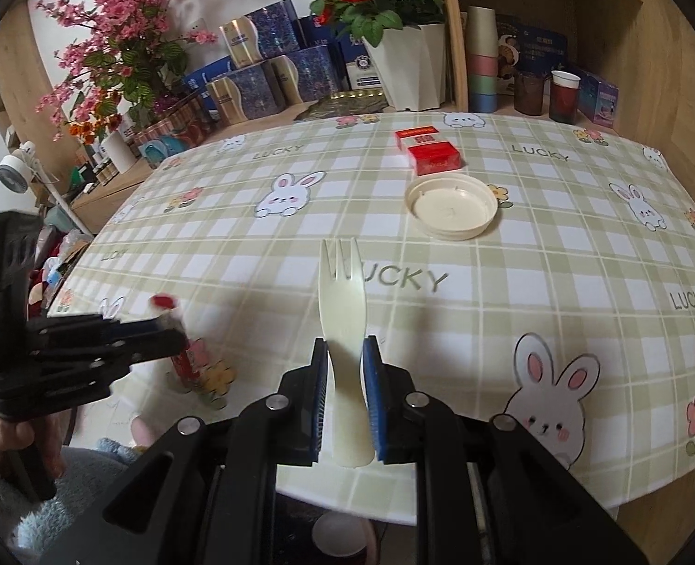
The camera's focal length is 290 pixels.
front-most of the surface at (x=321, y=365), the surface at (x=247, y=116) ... the surface at (x=321, y=365)
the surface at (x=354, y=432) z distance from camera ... 120 mm
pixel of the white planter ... (x=414, y=68)
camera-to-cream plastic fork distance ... 146 mm
